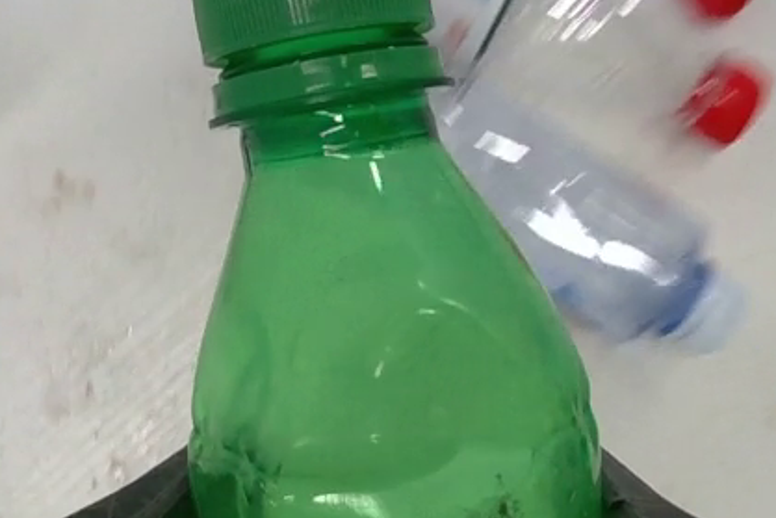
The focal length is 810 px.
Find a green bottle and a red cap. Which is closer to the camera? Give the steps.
Green bottle: pixel (396, 452), depth ≈ 9.1 cm
Red cap: pixel (719, 108), depth ≈ 29.8 cm
Comparison: 9.1 < 29.8
Closer to the camera: green bottle
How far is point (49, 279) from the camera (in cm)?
29.5
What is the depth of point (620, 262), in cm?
29.2
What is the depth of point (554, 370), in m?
0.102
